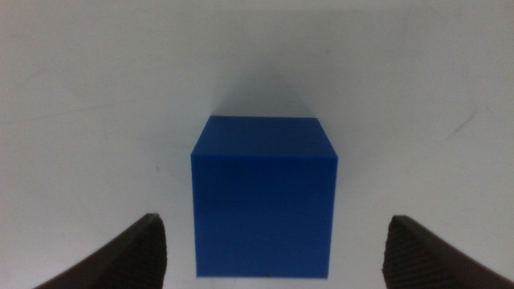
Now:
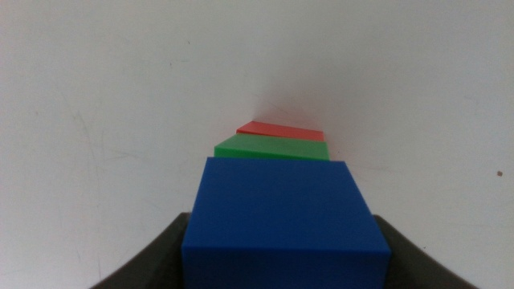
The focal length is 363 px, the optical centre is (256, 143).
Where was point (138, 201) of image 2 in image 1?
out of view
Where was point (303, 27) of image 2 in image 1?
out of view
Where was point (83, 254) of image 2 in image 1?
out of view
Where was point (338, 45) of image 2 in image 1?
out of view
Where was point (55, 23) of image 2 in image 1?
out of view
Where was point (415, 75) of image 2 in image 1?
out of view
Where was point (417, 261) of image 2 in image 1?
on the gripper
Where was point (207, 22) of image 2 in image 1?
out of view
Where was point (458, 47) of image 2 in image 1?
out of view
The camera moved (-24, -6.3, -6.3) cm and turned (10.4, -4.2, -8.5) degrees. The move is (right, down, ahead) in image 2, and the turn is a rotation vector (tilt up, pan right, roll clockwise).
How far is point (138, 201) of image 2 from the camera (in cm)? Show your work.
Same point in image 1: out of view, so can't triangulate
Depth by eye ≈ 28.2 cm
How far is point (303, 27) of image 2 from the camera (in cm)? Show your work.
Same point in image 1: out of view, so can't triangulate
Depth by eye ≈ 24.2 cm
